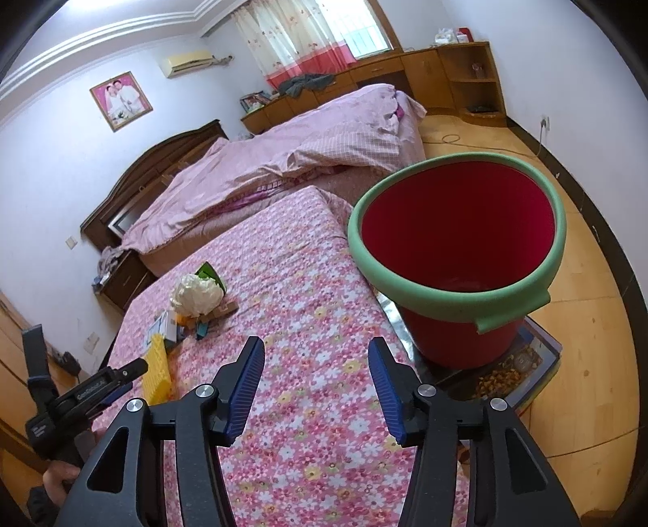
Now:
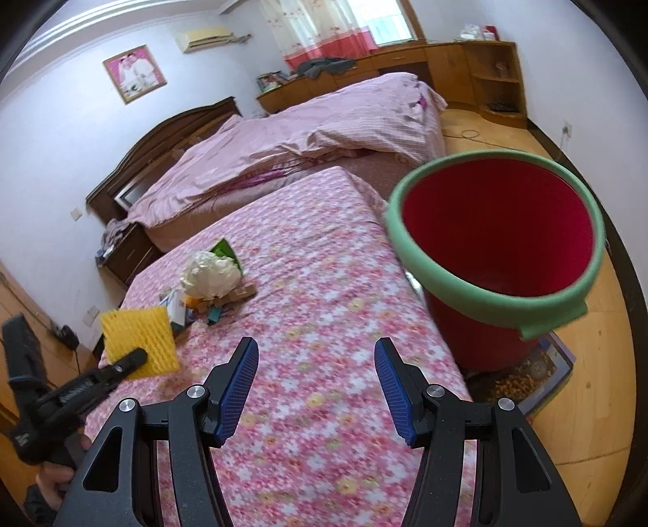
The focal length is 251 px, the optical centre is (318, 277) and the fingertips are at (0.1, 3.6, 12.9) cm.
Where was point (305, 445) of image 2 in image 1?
[277, 438]
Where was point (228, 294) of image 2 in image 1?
[212, 311]
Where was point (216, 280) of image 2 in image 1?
[201, 299]
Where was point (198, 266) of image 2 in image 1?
[184, 287]
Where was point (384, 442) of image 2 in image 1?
[342, 431]
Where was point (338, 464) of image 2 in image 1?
[305, 453]
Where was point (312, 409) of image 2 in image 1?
[282, 406]
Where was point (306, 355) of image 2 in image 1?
[278, 359]
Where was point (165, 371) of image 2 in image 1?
[161, 382]
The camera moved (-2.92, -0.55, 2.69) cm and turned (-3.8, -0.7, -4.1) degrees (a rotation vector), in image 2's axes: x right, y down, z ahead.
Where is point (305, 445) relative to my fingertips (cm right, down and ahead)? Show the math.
In image 1: (277, 438)
Lens distortion: too large to triangulate
Depth ~ 14.5 cm
Right of the camera ~ -0.9 cm
Down from the camera ~ 11.6 cm
Offset = (right, down, depth) - fingertips = (-0.9, 11.6, 14.5) - (0.1, 3.6, 12.9) = (-1.0, 8.0, 1.6) cm
Between the fingers? no
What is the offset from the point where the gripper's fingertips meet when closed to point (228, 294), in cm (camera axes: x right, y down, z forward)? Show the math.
In image 1: (212, 311)
Lens distortion: too large to triangulate
Depth ~ 27.1 cm
Right of the camera ~ -10.2 cm
Down from the camera ~ 1.9 cm
Offset = (right, down, depth) - fingertips = (-10.2, 1.9, 27.1) - (0.1, 3.6, 12.9) = (-10.3, -1.7, 14.2) cm
Between the fingers? no
